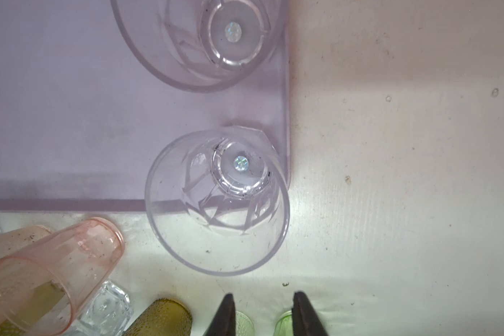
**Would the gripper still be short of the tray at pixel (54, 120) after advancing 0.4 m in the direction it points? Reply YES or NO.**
NO.

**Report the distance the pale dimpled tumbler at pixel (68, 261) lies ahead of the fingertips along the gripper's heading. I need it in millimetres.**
Roughly 86 mm.

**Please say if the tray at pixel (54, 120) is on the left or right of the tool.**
Left.

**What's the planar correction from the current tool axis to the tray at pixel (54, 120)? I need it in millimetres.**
Left by 194 mm, then up by 22 mm.

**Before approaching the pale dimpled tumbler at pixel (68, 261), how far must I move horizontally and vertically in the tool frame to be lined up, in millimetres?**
Left by 155 mm, then down by 66 mm.

